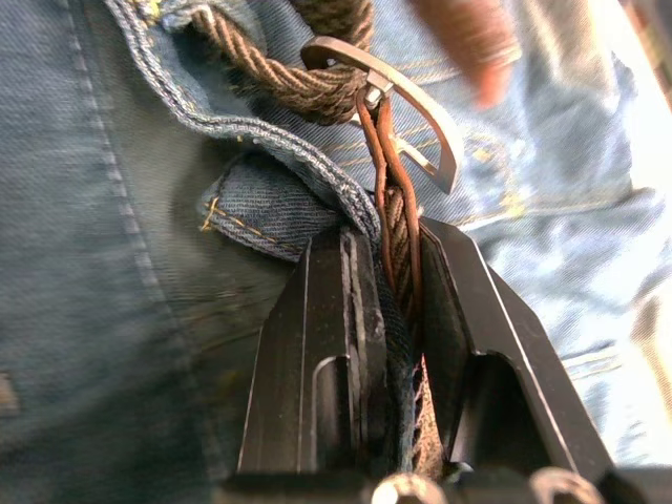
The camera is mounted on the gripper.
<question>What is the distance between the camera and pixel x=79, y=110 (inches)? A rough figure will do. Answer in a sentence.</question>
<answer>It's about 4 inches away.</answer>
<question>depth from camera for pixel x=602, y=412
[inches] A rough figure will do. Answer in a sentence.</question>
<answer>The camera is 8 inches from pixel x=602, y=412.</answer>
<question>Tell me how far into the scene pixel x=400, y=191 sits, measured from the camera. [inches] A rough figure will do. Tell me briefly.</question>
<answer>About 4 inches.</answer>
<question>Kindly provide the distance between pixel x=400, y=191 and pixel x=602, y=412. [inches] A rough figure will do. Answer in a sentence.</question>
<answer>The distance is about 7 inches.</answer>
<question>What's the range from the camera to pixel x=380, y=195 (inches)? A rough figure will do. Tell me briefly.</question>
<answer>4 inches, roughly.</answer>
